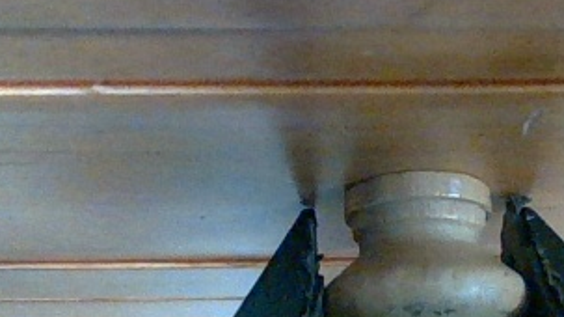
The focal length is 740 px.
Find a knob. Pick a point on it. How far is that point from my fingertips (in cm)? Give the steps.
Where the fingertips would meet: pixel (396, 229), depth ≈ 10.0 cm
Knob: pixel (425, 275), depth ≈ 7.6 cm
Ahead = object depth - fingertip depth = 7.6 - 10.0 = -2.4 cm
Right of the fingertips ≈ 0.1 cm
Down from the fingertips ≈ -0.1 cm
Distance = √(ahead² + right² + down²) = √((-2.4)² + 0.1² + (-0.1)²) = 2.4 cm
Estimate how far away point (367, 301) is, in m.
0.078
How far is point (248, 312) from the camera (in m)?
0.076
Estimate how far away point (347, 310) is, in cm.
8.0
